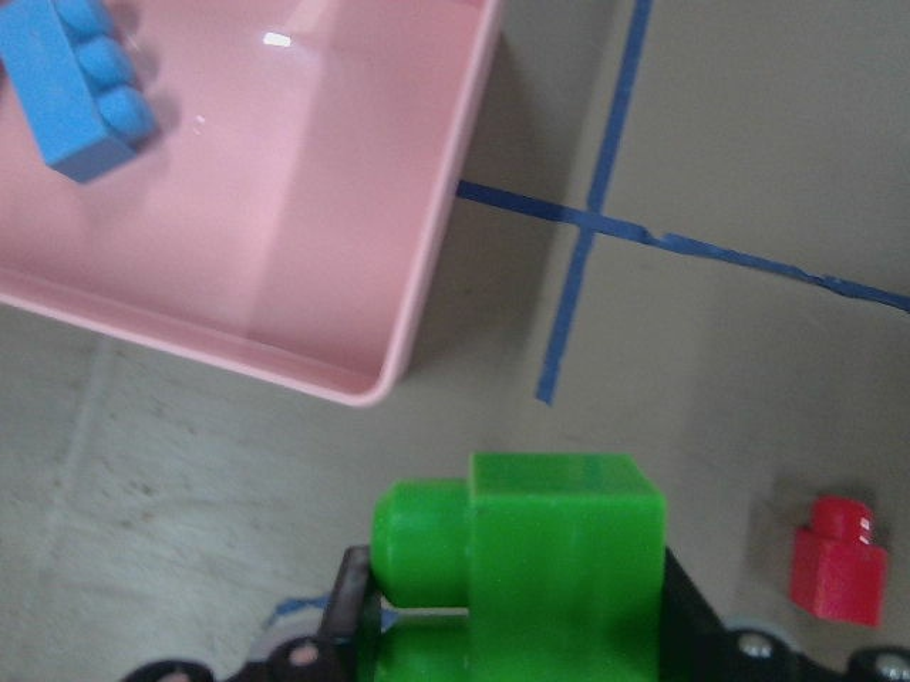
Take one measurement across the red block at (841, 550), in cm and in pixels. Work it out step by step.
Physical size ≈ 5.8 cm
Edge pixels: (832, 619), (848, 500)
Apparent size = √((848 − 832)² + (619 − 500)²) = 120 px
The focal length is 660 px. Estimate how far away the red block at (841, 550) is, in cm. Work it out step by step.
Distance = focal length × physical size / apparent size = 660 × 5.8 / 120 = 31.9 cm
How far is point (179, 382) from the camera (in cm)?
37.3
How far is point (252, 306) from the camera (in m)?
0.372
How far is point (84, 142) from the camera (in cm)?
34.9
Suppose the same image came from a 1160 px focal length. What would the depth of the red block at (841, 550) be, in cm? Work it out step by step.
Distance = focal length × physical size / apparent size = 1160 × 5.8 / 120 = 56.1 cm
